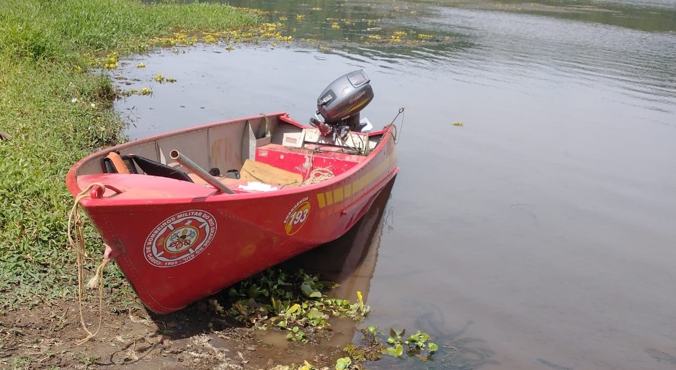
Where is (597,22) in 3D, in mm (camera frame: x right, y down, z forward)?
(11129, -6959, 25219)

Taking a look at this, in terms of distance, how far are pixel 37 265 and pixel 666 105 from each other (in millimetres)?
12868

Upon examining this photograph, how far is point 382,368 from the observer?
13.8 ft

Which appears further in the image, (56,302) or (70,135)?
(70,135)

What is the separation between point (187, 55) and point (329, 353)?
12651 mm

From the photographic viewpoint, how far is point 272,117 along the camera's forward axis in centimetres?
734

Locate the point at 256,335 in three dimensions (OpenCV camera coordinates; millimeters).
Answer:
(-590, 1083, 4234)

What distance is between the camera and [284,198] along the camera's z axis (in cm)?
443

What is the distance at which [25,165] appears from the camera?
539 cm

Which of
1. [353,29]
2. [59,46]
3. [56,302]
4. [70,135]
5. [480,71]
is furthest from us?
[353,29]

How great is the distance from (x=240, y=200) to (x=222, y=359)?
3.46 ft

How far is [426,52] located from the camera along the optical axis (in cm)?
1767

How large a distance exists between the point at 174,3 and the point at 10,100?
16.2 meters

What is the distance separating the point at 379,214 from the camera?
725 centimetres

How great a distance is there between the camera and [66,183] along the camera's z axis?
12.5 feet

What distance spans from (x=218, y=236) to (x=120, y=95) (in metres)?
7.55

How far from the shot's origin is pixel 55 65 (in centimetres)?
1018

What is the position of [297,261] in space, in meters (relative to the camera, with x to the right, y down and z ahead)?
(-0.38, 0.72, 5.54)

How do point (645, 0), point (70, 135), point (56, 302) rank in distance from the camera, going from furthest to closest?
1. point (645, 0)
2. point (70, 135)
3. point (56, 302)

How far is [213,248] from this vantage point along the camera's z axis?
407 centimetres

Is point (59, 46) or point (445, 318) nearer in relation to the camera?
point (445, 318)

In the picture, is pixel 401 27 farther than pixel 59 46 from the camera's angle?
Yes

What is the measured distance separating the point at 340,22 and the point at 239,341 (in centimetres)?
1991
